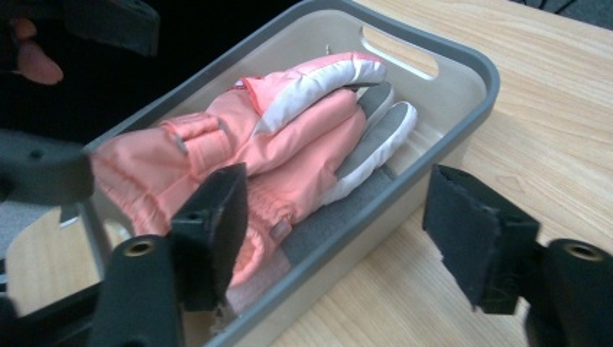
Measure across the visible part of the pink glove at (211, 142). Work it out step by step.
Real size: about 17.2 cm
Endpoints: (113, 201), (360, 54)
Apparent size = sqrt((360 - 113)^2 + (201 - 54)^2) = 287 px
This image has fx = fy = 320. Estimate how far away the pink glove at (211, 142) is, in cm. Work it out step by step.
Distance = focal length * real size / apparent size = 320 * 17.2 / 287 = 19.2 cm
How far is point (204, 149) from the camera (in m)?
0.158
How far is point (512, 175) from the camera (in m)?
0.243
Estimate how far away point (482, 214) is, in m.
0.074
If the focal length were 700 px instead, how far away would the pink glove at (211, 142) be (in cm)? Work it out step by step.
Distance = focal length * real size / apparent size = 700 * 17.2 / 287 = 42.0 cm
